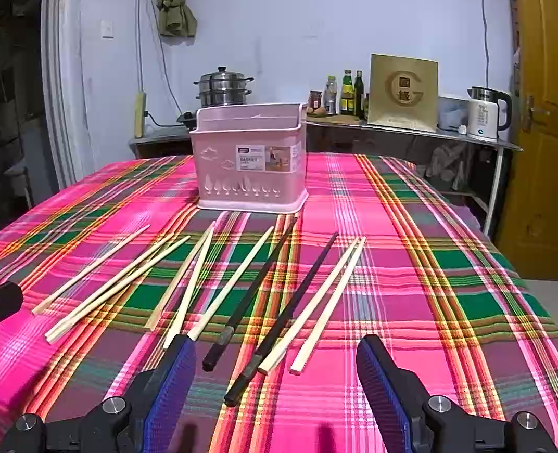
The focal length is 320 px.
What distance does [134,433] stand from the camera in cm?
6.0

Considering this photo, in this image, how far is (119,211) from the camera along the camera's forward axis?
1.457 feet

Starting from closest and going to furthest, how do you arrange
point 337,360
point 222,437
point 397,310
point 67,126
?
point 222,437, point 337,360, point 397,310, point 67,126

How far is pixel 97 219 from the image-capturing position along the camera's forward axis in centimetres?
41.9

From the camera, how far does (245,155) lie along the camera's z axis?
15.45 inches

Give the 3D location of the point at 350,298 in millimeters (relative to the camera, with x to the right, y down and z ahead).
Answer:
(57, 56, 245)

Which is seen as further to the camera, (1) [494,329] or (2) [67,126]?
(2) [67,126]

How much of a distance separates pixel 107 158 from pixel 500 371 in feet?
4.95

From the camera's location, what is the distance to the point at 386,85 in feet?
3.80

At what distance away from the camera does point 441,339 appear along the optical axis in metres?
0.20

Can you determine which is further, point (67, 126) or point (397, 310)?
point (67, 126)

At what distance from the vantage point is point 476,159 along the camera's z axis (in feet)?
4.57

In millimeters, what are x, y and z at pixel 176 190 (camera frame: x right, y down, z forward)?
(-175, -65, 527)

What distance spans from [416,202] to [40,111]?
1.96 metres

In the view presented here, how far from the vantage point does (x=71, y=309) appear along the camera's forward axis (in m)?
0.23

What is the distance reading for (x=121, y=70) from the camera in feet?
4.11

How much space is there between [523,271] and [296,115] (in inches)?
64.47

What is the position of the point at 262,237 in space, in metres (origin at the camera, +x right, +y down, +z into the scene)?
(-0.017, 0.012, 0.337)

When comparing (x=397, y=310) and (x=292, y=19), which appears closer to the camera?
(x=397, y=310)

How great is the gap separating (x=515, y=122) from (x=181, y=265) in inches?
59.94

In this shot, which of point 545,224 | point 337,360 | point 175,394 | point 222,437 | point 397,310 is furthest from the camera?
point 545,224

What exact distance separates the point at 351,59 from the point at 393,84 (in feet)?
1.64

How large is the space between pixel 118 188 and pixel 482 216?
1520 mm
